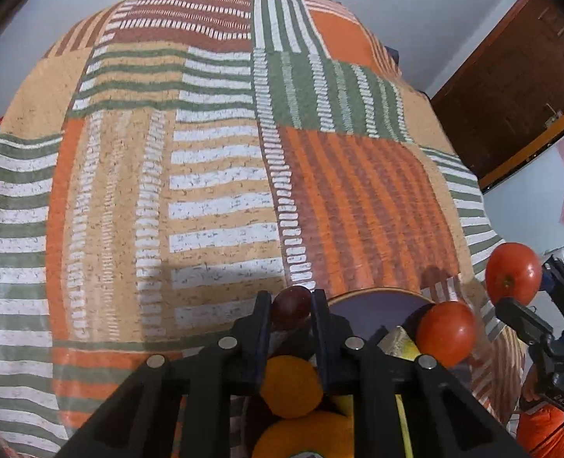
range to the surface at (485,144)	122.4 cm
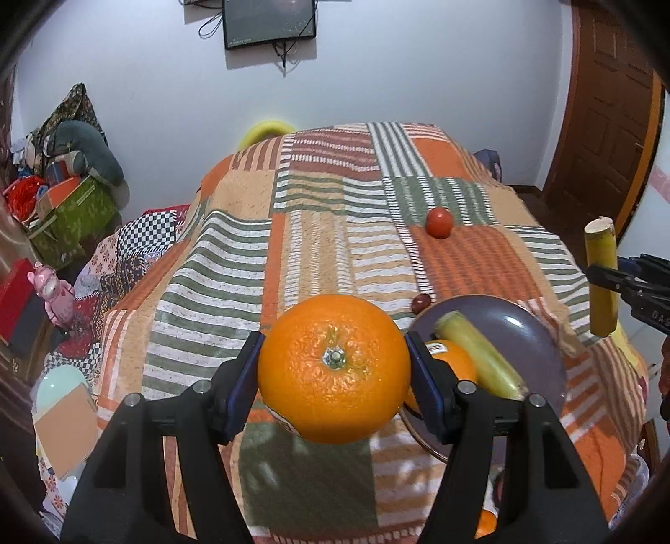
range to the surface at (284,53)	83.3 cm
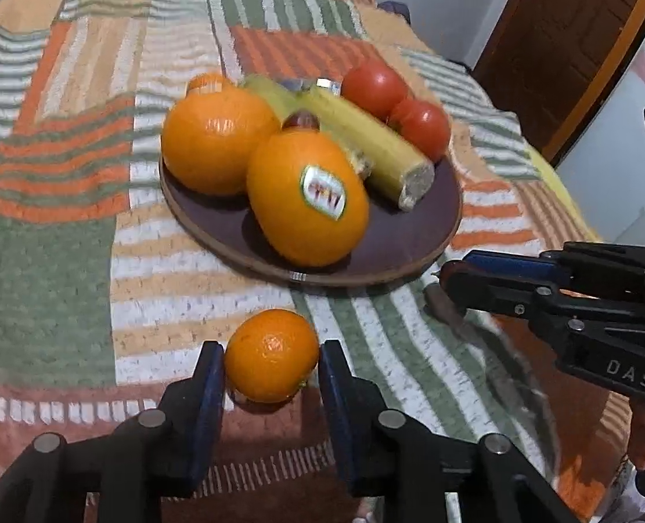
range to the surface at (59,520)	4.1 cm
